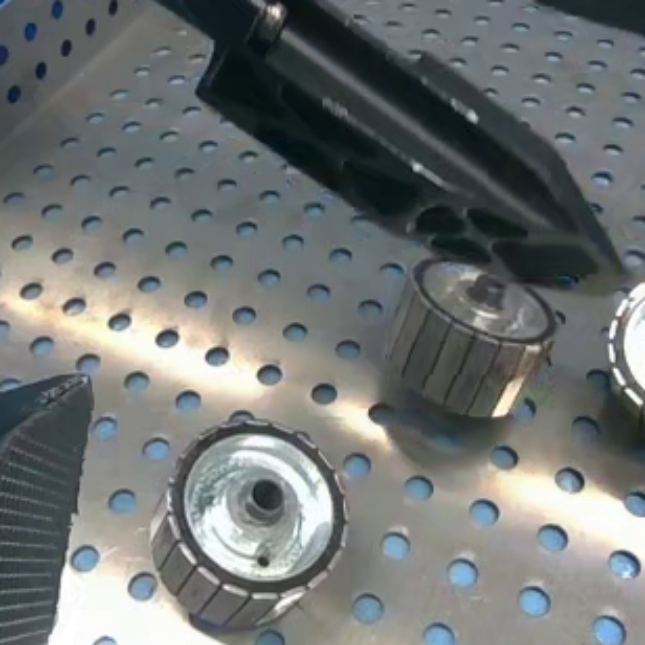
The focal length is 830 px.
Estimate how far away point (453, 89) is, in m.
0.137
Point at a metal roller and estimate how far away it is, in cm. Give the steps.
Pixel: (470, 338)
Opposite edges: (396, 313), (536, 368)
Span in the image = √((536 − 396)² + (368 − 313)²) = 150 px
Physical span ≈ 3.5 cm
Distance = focal length × physical span / span in the image = 830 × 3.5 / 150 = 19.4 cm
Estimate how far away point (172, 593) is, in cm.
17.3
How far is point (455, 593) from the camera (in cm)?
18.4
